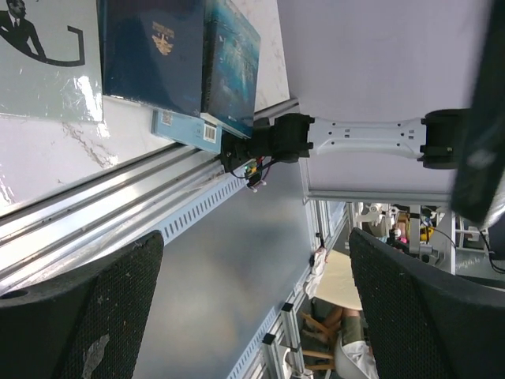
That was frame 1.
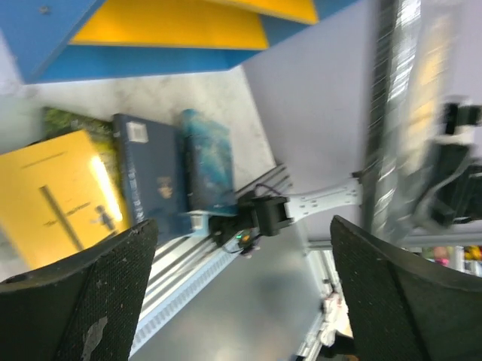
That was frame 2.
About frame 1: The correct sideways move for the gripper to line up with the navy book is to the left.
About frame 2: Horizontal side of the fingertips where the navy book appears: left
